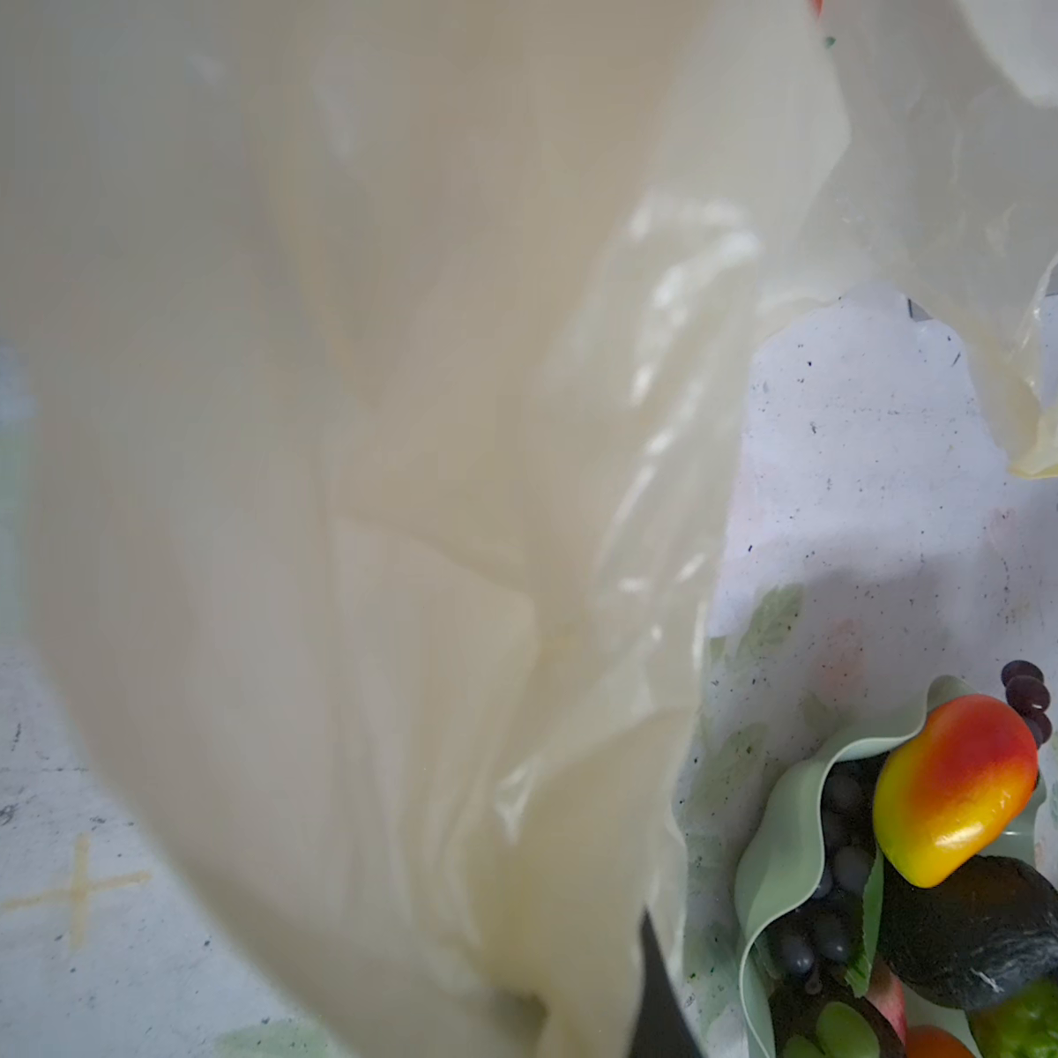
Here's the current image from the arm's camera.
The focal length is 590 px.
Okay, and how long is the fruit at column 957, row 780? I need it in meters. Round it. Approx. 0.08 m
